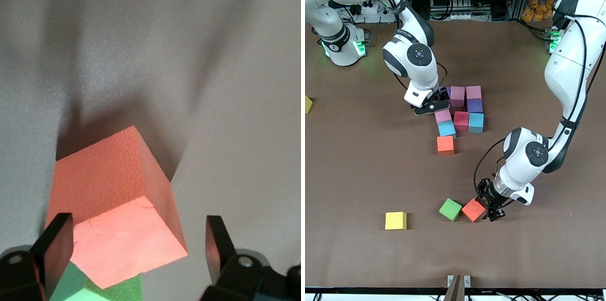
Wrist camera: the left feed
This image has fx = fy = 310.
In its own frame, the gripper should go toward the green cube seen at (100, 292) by 2.7 cm left and 5.2 cm down.
